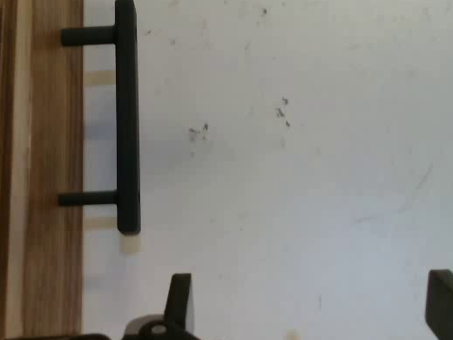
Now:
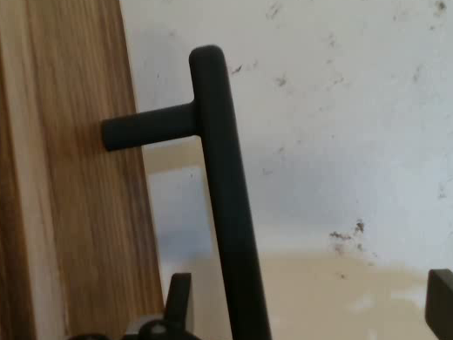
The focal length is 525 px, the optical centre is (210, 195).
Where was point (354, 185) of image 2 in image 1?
[205, 103]
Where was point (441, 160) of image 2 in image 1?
[254, 94]
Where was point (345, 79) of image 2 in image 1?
[208, 45]
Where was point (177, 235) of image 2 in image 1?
[97, 124]
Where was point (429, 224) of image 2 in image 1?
[243, 128]
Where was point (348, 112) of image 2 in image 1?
[207, 63]
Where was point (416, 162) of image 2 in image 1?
[241, 94]
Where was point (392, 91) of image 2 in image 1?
[233, 55]
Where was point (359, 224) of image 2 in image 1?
[205, 125]
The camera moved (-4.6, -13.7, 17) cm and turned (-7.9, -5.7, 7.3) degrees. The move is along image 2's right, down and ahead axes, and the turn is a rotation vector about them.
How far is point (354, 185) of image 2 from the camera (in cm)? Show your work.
In image 1: (205, 103)
Lens distortion: small
With the camera's turn undone = (205, 103) rotated by (7.9, 5.7, -7.3) degrees = (241, 24)
Disparity in y = 24 − 185 = -161 px
Pixels from centre = 24 − 195 = -171 px
Depth = (focal length × move down − pixels from centre × move ahead) / disparity = (525 × (-13.7) − (-171) × 17) / (-161) = (-7192.5 − (-2907)) / (-161) = -4285.5 / (-161) = 26.6 cm
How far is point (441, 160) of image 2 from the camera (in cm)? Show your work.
In image 1: (254, 94)
Lens distortion: small
With the camera's turn undone = (254, 94) rotated by (7.9, 5.7, -7.3) degrees = (291, 6)
Disparity in y = 6 − 160 = -154 px
Pixels from centre = 6 − 195 = -189 px
Depth = (focal length × move down − pixels from centre × move ahead) / disparity = (525 × (-13.7) − (-189) × 17) / (-154) = (-7192.5 − (-3213)) / (-154) = -3979.5 / (-154) = 25.8 cm
